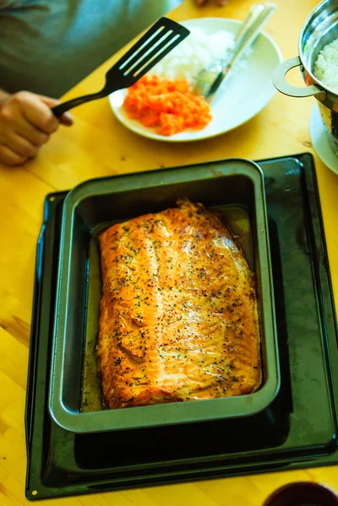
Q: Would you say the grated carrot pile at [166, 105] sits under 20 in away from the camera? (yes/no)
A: No.
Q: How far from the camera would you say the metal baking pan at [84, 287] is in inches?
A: 41.3 in.
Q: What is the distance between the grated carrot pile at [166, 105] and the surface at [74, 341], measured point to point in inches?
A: 14.3 in.
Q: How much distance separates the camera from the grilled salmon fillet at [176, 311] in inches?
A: 38.1 in.
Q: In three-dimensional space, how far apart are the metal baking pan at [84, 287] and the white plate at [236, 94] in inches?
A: 14.2 in.
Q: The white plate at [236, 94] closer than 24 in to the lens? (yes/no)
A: No.
